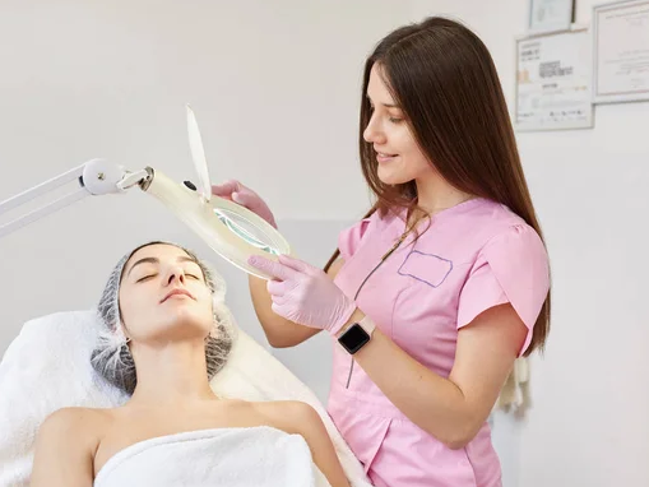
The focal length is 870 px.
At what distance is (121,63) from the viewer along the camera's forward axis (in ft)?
7.17

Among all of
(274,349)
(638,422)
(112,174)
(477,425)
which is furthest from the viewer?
(274,349)

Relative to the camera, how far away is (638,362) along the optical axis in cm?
210

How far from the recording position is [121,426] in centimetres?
153

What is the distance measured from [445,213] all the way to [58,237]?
41.1 inches

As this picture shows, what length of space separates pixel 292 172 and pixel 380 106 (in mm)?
1052

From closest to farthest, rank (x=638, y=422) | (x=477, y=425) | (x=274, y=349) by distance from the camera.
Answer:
1. (x=477, y=425)
2. (x=638, y=422)
3. (x=274, y=349)

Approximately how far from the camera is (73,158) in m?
2.12

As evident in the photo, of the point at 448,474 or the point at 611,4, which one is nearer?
the point at 448,474

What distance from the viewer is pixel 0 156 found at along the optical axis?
80.0 inches

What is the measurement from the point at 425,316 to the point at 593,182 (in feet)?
3.14

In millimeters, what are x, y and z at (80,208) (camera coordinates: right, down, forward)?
(-601, -87, 2146)

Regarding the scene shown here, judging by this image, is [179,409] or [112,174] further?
[179,409]

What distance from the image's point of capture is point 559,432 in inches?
92.3

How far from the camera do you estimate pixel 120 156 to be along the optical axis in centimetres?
220

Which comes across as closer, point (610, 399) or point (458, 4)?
point (610, 399)

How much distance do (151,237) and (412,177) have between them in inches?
38.3

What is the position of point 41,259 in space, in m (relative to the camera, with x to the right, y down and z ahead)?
(-0.68, 0.04, 2.10)

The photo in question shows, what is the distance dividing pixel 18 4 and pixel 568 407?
1.72 meters

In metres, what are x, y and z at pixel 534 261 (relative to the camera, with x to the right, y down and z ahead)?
(0.34, 0.03, 1.41)

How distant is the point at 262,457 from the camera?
4.74 feet

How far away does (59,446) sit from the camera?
1444mm

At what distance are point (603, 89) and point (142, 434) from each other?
1401 mm
